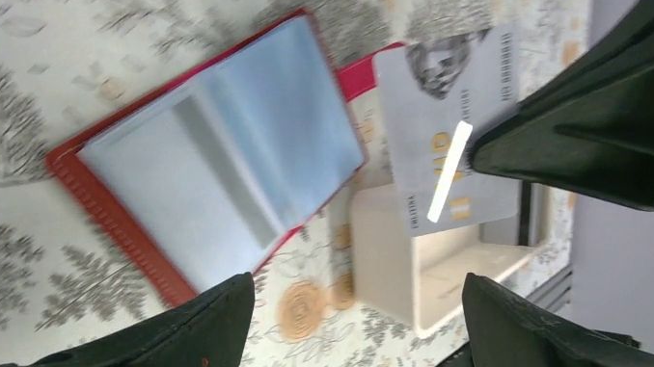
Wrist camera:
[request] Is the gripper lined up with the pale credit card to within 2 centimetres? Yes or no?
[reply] no
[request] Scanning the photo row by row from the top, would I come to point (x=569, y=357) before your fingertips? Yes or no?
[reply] no
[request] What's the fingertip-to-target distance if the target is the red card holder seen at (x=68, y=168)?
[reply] 12.0 centimetres
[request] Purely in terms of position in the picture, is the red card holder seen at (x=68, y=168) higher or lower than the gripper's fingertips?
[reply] higher
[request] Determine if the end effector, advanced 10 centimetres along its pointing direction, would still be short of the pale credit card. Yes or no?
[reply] no
